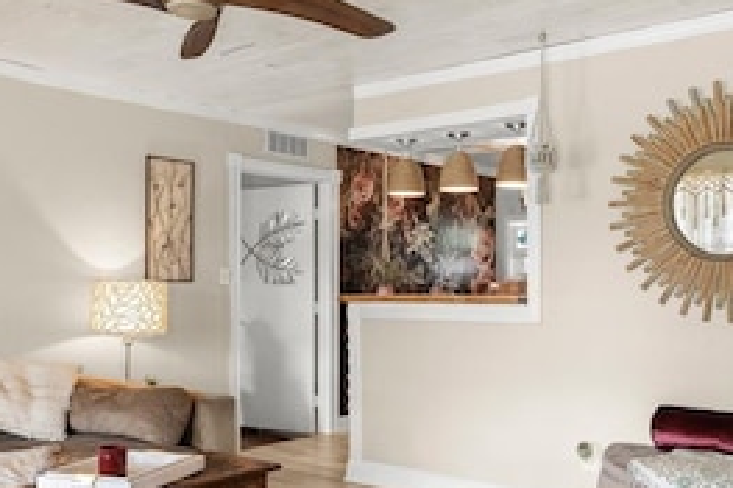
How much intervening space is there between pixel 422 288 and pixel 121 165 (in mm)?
2825

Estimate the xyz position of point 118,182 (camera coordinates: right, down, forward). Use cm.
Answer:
(-149, -36, 507)

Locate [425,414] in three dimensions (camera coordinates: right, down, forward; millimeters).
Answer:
(350, 988, 4534)

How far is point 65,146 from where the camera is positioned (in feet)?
15.9

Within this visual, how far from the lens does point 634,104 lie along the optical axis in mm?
3801

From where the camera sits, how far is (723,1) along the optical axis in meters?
3.36

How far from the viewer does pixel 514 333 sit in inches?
165

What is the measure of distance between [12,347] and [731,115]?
12.7 feet

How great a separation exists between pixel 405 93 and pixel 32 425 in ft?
8.67

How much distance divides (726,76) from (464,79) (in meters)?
1.44

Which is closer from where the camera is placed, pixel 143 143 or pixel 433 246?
pixel 143 143

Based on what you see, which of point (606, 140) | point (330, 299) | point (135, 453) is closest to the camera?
point (135, 453)

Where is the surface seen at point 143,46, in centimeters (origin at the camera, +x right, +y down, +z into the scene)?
(-111, -99, 425)

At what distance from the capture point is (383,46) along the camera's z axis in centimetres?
412

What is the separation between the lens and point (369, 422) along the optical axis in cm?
479

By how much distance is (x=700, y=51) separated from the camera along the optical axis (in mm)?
3576

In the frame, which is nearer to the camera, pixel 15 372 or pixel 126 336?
pixel 15 372

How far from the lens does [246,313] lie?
6812 millimetres

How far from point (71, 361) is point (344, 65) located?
7.64 feet

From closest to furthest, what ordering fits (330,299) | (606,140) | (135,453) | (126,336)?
(135,453) → (606,140) → (126,336) → (330,299)

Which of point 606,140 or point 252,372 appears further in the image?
point 252,372

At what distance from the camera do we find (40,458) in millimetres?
3259

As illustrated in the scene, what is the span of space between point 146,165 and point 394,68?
5.71 ft
